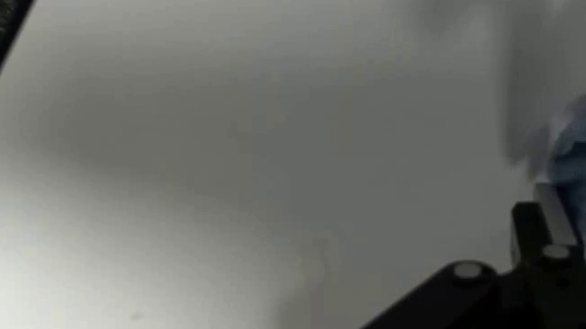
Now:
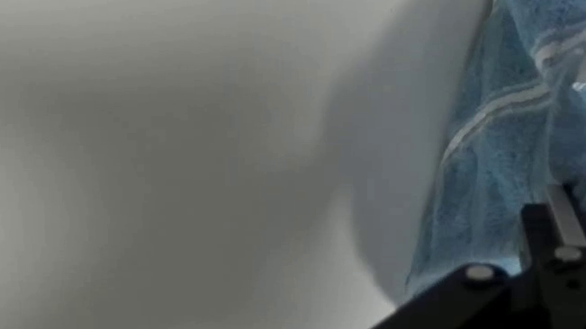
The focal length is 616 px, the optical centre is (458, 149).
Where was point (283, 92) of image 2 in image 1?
out of view
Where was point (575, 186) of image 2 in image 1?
on the gripper
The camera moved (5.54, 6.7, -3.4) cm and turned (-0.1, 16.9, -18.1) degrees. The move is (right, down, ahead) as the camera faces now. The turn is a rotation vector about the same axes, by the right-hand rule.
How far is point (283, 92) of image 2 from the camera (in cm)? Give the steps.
In image 1: out of view, so can't triangulate
Depth ~ 25.1 cm
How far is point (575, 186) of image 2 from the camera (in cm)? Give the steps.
In image 1: it moves with the camera, so can't triangulate
Depth ~ 16.6 cm
